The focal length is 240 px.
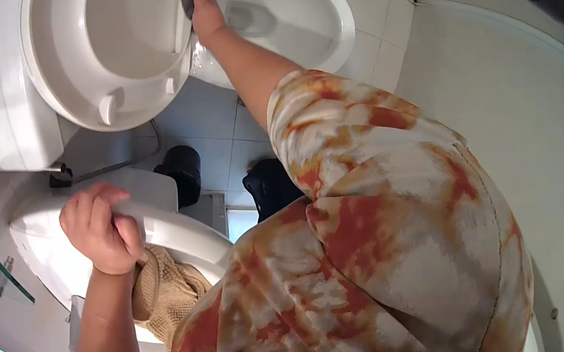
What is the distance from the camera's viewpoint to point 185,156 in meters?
1.057

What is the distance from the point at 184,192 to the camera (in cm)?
84.2

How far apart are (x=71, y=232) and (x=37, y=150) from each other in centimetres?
10.6

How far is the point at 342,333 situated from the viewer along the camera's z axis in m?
0.112

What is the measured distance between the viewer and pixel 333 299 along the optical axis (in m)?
0.132

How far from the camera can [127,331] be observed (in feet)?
0.701

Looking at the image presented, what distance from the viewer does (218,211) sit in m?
1.122

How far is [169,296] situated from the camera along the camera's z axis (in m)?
0.497

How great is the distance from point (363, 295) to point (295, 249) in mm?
78

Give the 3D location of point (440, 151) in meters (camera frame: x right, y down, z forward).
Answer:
(0.099, -0.016, 0.126)

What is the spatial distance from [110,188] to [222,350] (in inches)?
8.07

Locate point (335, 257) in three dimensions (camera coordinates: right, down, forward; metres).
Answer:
(0.035, 0.051, 0.145)

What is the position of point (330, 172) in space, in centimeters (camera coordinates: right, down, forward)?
(3.6, -0.3, 17.8)

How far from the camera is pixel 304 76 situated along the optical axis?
0.268 metres

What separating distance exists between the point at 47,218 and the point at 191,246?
8.31 inches

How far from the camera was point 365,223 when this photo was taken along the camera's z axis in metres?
0.136

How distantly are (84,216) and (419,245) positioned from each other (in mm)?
289
